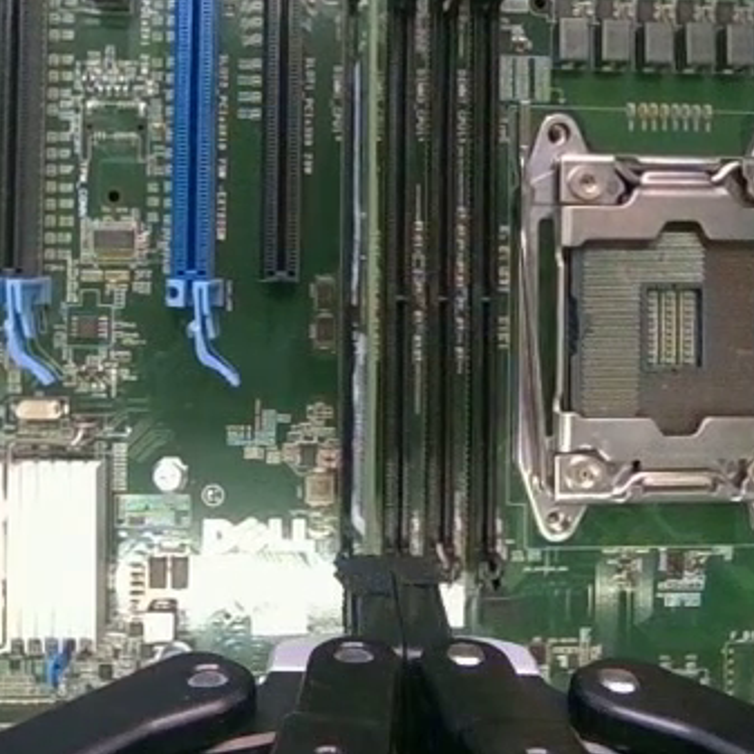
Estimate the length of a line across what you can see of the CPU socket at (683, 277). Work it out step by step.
Real span ≈ 8.3 cm
Opposite edges: (680, 499), (685, 157)
Apparent span = √((685 - 680)² + (499 - 157)²) = 342 px
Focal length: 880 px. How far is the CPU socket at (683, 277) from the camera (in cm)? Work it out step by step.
Distance = focal length × real span / apparent span = 880 × 8.3 / 342 = 21.4 cm
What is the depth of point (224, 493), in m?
0.210
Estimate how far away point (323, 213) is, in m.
0.213
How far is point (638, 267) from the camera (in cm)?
21.4
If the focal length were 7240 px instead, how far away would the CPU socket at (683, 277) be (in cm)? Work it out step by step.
Distance = focal length × real span / apparent span = 7240 × 8.3 / 342 = 175.7 cm
